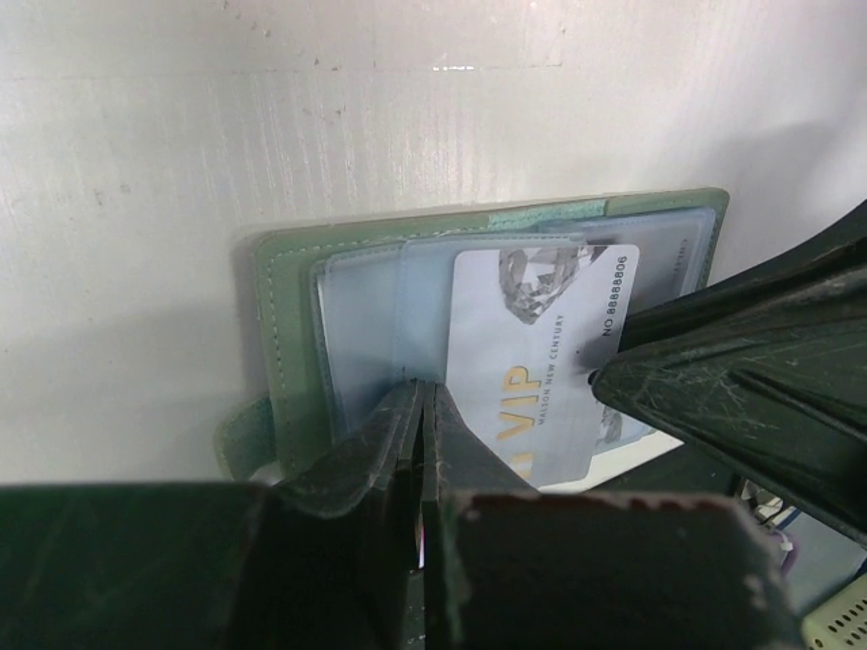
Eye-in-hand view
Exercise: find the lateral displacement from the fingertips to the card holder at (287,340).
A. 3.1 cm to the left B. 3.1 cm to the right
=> A
